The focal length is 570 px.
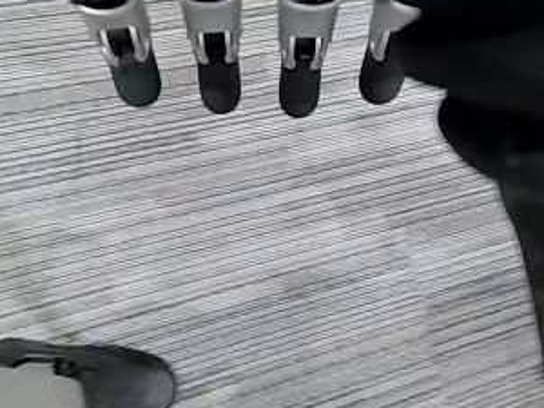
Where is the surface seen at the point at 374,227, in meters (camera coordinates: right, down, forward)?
(0.119, 0.027, 0.659)

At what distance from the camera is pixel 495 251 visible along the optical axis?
69.2cm

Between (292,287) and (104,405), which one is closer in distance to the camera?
(104,405)

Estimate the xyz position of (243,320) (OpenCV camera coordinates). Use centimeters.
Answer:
(-3.1, 12.6, 62.0)

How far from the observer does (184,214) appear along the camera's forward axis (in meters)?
0.613

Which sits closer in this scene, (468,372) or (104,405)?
(104,405)

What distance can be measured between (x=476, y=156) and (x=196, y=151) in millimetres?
560

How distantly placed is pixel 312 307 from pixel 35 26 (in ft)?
1.389

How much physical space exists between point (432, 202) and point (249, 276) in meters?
0.239

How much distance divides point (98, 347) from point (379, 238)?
328 mm

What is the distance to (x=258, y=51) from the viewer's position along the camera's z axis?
25.30 inches

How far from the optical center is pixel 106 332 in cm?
58.8

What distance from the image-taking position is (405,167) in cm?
67.3

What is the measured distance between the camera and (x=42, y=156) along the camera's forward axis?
587 millimetres

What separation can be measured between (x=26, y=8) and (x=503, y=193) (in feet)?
2.064

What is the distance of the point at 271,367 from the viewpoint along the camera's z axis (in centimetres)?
62.3

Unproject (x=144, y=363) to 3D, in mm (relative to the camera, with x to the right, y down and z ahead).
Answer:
(-129, 160, 579)

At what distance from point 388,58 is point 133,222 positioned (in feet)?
1.626

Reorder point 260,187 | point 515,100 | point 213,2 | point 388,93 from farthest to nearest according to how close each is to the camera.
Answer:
point 260,187 > point 388,93 > point 213,2 > point 515,100

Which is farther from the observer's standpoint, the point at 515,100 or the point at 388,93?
the point at 388,93

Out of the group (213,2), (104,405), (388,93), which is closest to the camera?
(213,2)

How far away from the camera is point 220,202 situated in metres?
0.623

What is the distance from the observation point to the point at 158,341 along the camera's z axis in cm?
59.9
